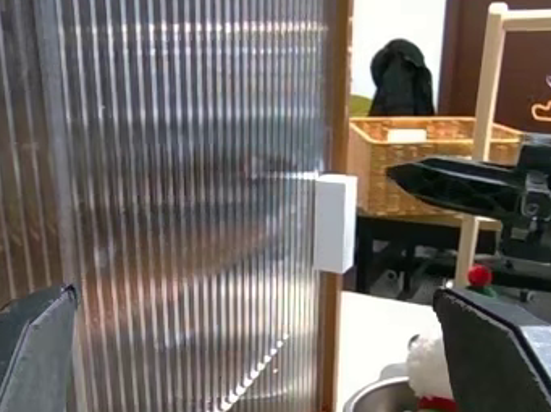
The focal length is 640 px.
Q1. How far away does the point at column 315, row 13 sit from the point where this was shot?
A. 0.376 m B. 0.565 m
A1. A

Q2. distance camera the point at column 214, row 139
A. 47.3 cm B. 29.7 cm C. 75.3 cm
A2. B

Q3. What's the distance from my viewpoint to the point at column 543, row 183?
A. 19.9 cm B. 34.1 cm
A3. B

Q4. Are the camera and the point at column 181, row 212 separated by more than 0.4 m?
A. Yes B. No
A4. B

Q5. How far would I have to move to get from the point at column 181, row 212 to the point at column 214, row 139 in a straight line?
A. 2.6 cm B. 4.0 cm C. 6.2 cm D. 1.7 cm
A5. B

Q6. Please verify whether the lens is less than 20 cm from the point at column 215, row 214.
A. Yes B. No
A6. B

